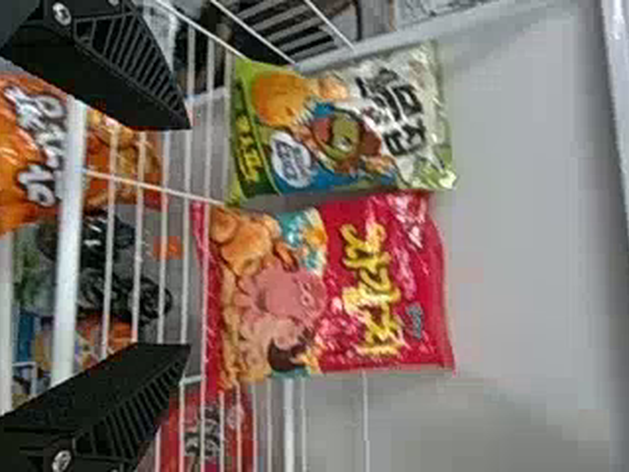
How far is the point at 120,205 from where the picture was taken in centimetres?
54.3

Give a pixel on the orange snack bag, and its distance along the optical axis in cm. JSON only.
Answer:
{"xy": [22, 156], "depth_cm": 42.4}

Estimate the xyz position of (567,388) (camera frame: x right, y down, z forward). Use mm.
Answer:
(222, 134, 360)

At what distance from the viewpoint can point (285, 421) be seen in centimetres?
48.4

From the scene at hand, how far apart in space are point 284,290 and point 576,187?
27.9 cm

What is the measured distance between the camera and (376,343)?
15.01 inches

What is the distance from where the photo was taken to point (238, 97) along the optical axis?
0.42 m

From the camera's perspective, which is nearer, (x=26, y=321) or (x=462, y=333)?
(x=462, y=333)

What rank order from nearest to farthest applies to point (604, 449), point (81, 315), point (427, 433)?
point (604, 449)
point (427, 433)
point (81, 315)

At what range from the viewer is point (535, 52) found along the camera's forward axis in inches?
15.53

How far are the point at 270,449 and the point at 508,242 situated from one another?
35.7cm

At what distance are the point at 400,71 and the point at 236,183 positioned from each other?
199 millimetres

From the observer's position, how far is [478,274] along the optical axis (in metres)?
0.41

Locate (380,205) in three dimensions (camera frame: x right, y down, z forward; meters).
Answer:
(0.066, -0.030, 0.420)

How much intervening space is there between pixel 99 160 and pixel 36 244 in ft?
0.41

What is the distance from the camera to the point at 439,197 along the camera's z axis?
0.43m

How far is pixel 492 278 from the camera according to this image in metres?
0.40

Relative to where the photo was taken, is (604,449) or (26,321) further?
(26,321)
